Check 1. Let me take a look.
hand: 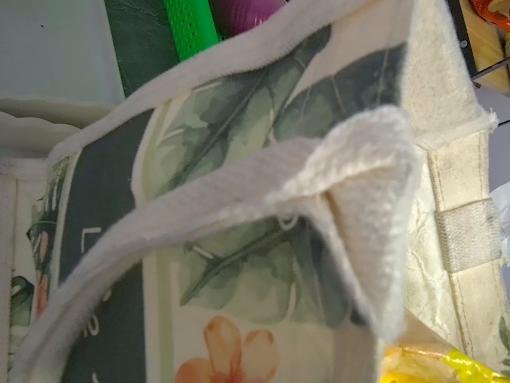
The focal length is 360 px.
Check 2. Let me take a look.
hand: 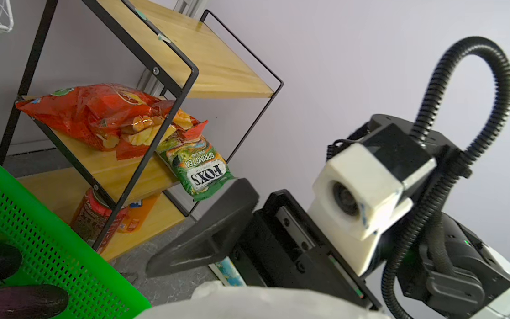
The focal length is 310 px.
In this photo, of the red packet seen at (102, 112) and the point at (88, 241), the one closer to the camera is the red packet seen at (102, 112).
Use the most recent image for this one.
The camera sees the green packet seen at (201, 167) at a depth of 536 millimetres.
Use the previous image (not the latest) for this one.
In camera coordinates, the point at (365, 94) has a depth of 70 millimetres.
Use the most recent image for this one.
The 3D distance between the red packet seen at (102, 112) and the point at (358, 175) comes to 354 millimetres.
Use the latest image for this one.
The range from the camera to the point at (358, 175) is 136 millimetres.
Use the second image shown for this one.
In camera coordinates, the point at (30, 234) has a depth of 417 millimetres.
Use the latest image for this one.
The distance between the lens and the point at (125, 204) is 411 millimetres.
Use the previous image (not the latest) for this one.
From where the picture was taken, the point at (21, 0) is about 299 millimetres away.
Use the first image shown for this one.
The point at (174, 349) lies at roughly 121 millimetres from the camera.
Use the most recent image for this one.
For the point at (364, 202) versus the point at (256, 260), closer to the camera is the point at (364, 202).
